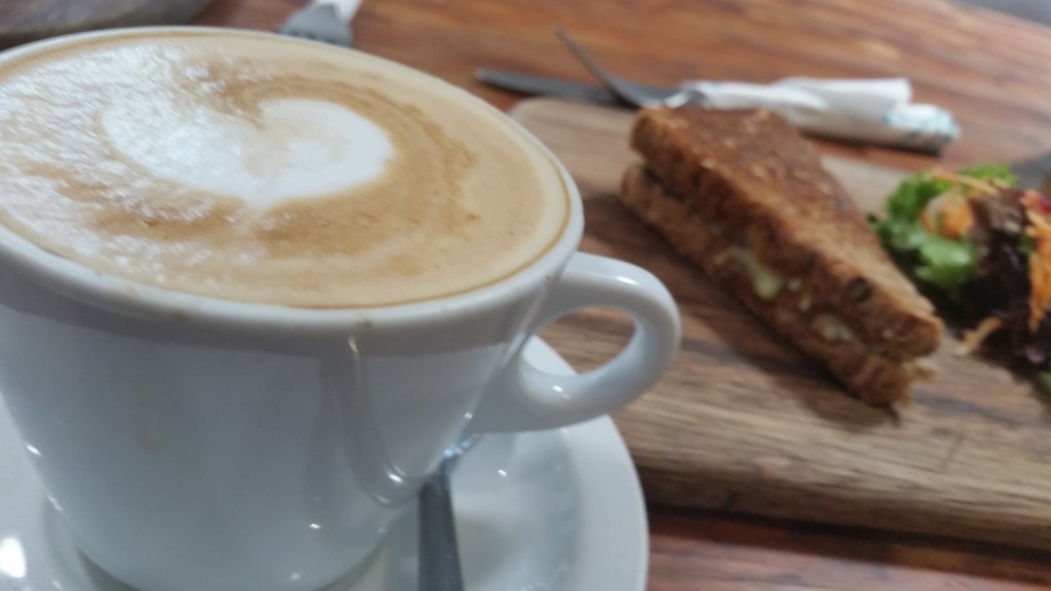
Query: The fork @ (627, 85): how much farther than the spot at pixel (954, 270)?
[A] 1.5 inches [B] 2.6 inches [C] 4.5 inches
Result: B
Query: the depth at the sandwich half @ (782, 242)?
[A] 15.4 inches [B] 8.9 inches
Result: A
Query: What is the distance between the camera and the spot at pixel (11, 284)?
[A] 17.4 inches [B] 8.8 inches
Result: B
